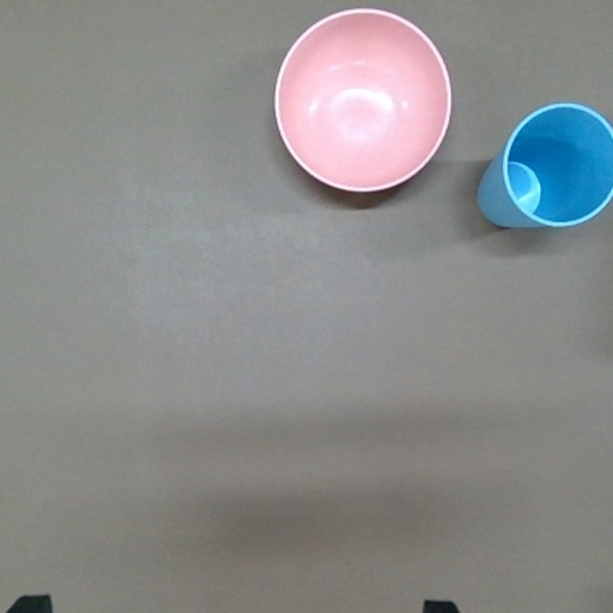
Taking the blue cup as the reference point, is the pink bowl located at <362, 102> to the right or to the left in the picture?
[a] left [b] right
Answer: a
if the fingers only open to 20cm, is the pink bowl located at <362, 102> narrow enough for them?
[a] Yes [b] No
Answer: a
